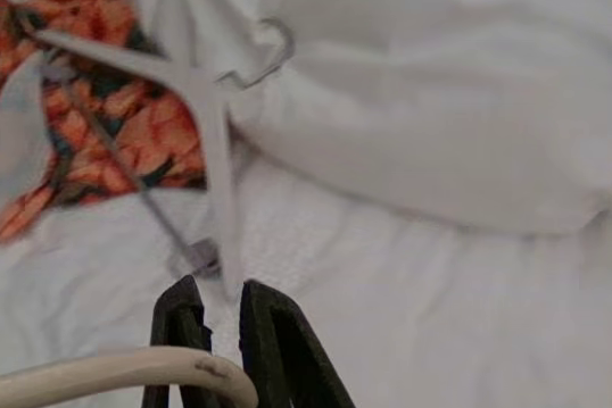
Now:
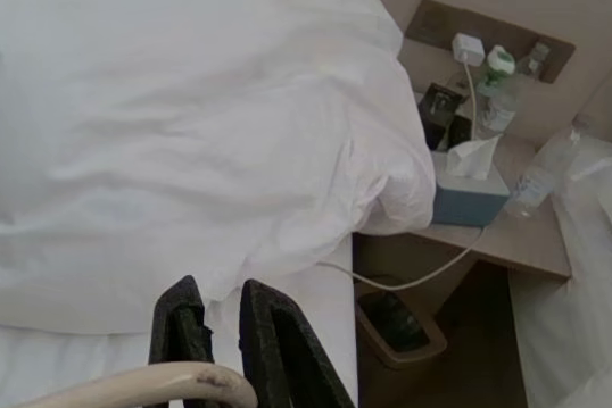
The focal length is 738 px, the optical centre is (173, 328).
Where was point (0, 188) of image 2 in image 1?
[384, 8]
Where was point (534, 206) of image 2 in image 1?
out of view
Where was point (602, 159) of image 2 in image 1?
out of view
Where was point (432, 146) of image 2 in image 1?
out of view
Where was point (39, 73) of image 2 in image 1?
out of view
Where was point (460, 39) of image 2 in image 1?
out of view
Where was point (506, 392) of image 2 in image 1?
out of view
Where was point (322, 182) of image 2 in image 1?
out of view
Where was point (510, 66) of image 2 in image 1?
out of view
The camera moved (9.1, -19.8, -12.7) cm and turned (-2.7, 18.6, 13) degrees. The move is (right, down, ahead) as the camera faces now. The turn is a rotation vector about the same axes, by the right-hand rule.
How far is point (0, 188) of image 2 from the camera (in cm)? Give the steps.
In image 1: (384, 8)
Lens distortion: small
With the camera's turn undone = (384, 8) rotated by (2.7, -18.6, -13) degrees = (62, -39)
Shift in y = -39 − 188 = -227 px
Pixels from centre = -39 − 328 = -367 px
Depth = (focal length × move down − pixels from centre × move ahead) ÷ shift = (738 × (-19.8) − (-367) × (-12.7)) ÷ (-227) = (-14612.4 − 4660.9) ÷ (-227) = -19273.3 ÷ (-227) = 84.9 cm
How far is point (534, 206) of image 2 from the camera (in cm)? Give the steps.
In image 1: out of view, so can't triangulate
Estimated depth ≈ 149.1 cm
